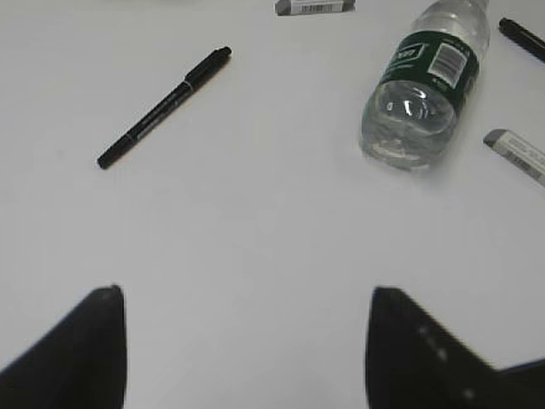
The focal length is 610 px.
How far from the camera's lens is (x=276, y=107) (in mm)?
452

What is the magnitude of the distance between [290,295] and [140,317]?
0.09 meters

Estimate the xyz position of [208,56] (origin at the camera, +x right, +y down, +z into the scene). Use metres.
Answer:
(-0.049, -0.115, 0.463)

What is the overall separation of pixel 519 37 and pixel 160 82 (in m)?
0.29

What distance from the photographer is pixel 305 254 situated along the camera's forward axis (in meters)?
0.39

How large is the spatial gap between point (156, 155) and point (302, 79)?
130mm

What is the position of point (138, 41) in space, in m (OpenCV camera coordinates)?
(-0.108, -0.131, 0.479)

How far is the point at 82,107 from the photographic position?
44.0cm

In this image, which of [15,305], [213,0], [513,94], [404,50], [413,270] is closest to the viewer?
[15,305]

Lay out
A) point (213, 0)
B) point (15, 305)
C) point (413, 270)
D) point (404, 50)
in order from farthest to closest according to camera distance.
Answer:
point (213, 0) → point (404, 50) → point (413, 270) → point (15, 305)

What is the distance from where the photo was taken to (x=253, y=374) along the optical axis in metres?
0.35

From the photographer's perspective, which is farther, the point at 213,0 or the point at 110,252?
the point at 213,0

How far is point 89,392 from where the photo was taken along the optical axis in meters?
0.10

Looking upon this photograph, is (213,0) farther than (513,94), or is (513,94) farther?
(213,0)

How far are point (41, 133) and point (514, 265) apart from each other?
12.97 inches

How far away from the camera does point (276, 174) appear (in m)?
0.42

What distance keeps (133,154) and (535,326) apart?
27.7cm

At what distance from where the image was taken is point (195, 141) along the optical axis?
0.43m

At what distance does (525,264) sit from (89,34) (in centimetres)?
36.3

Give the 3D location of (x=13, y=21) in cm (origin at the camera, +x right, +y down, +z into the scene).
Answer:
(-21.4, -15.0, 48.4)

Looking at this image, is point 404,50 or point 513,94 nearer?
point 404,50

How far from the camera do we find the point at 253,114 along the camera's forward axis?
44.7cm

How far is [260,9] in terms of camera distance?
1.666 feet
